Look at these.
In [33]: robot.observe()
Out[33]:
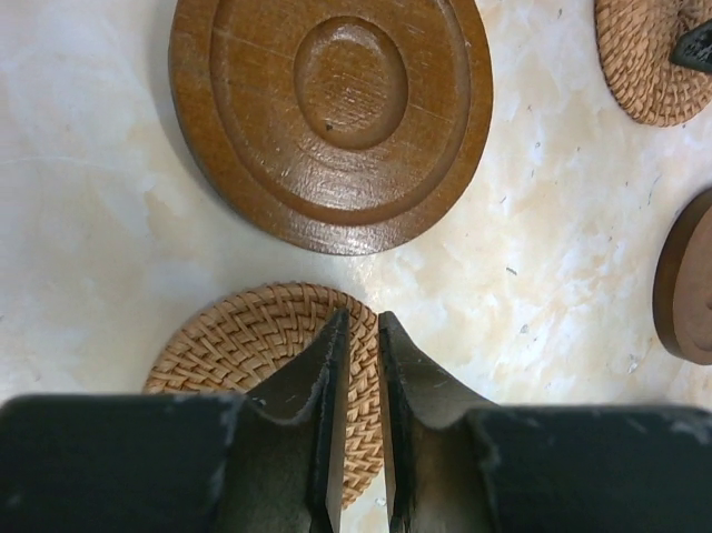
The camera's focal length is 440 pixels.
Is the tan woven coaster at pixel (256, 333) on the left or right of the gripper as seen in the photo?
left

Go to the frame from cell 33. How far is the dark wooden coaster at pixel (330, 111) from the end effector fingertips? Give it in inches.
3

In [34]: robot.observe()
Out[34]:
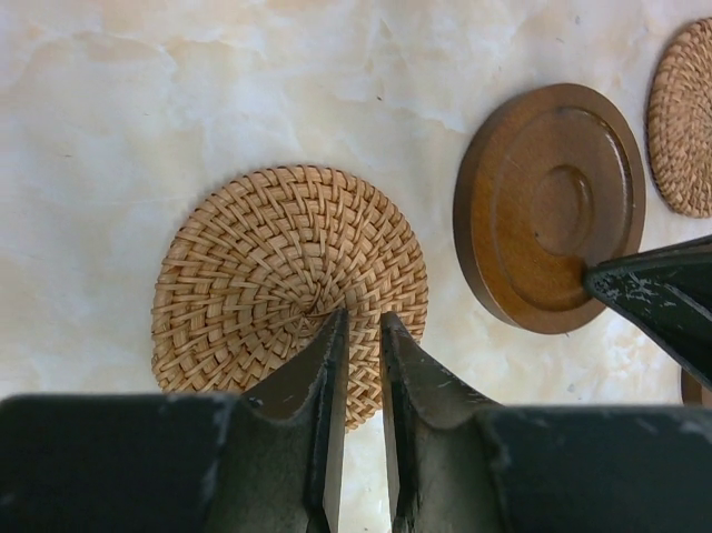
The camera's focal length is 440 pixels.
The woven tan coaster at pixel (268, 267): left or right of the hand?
left

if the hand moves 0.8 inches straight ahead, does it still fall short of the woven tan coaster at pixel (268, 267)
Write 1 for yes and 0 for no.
0

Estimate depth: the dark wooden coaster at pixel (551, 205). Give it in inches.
7

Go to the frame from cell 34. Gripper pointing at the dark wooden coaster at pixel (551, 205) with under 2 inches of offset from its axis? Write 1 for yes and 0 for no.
0

